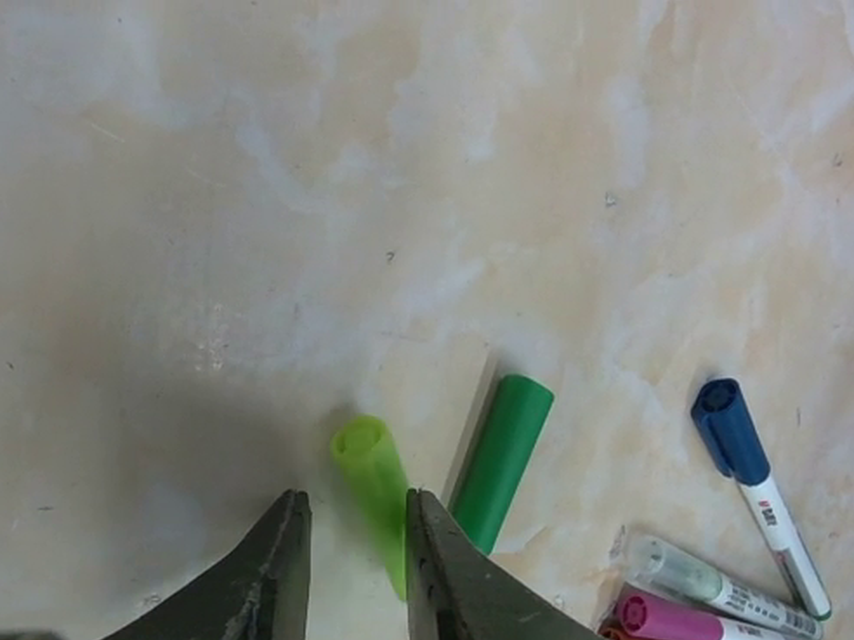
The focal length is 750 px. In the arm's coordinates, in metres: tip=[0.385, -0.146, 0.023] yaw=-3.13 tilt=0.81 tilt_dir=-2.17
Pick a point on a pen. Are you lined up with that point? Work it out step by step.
Pen: at (719, 411)
Where the gripper would land if lowered straight down: (332, 496)
Gap right in the image ~ 0.121 m
Gap up in the image ~ 0.006 m
Image right, in the arm's axes = (cos(yaw), sin(yaw)) = (cos(-3.13), sin(-3.13)) = (-1.000, -0.012)
Image up, in the arm's axes = (-sin(yaw), cos(yaw)) = (0.012, -1.000)
Move = gap right * image right + gap up * image up = 0.121 * (-1.000, -0.012) + 0.006 * (0.012, -1.000) = (-0.121, -0.007) m
Goal = tip + move = (0.385, -0.146) + (-0.121, -0.007) = (0.264, -0.153) m
Distance to move = sqrt((-0.121)**2 + (-0.007)**2) = 0.121 m
Lined up (within 0.02 m)? 0.121 >= 0.02, so no
